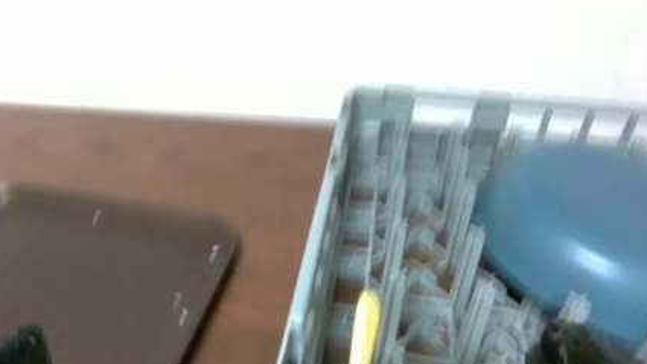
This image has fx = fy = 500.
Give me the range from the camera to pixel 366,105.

52.0 centimeters

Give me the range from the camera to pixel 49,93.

67.5 centimeters

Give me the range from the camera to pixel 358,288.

41.4 centimeters

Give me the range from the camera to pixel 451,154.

49.0 centimeters

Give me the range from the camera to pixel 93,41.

62.5 centimeters

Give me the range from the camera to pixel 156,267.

42.8 centimeters

